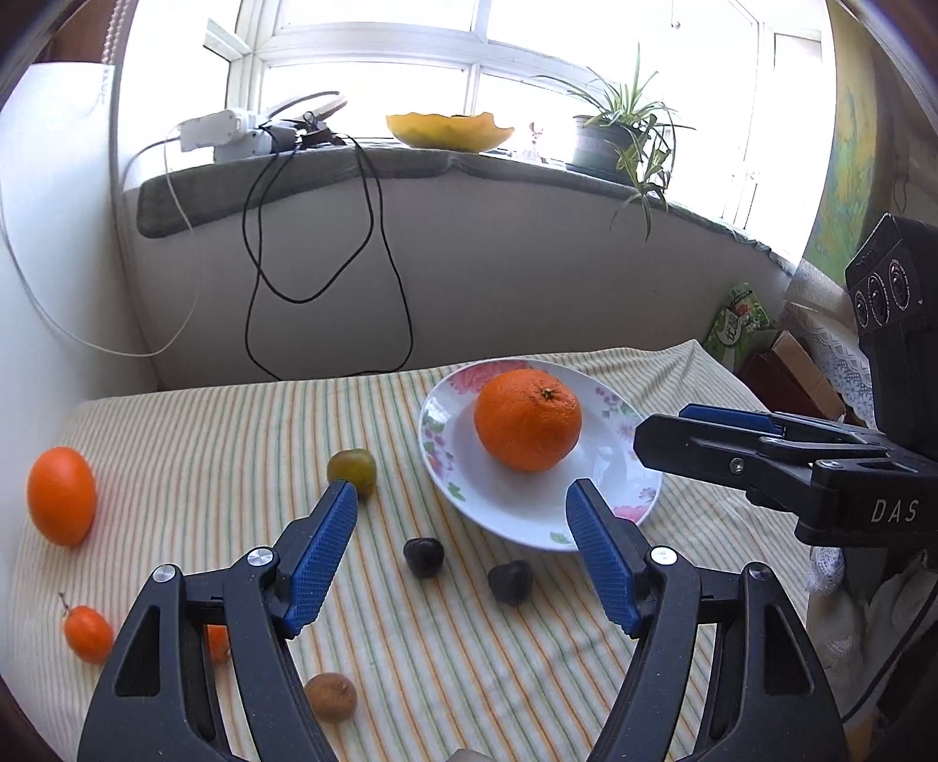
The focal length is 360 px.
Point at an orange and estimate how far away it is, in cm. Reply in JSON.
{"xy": [529, 419], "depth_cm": 21.7}
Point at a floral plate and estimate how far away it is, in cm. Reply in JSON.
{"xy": [519, 506], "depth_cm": 22.2}
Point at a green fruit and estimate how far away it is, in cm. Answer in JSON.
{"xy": [356, 466], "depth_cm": 20.8}
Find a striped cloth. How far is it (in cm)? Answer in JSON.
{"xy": [203, 475], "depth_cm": 20.6}
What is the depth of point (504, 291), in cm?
53.5
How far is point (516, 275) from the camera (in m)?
0.523
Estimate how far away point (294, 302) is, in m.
0.431
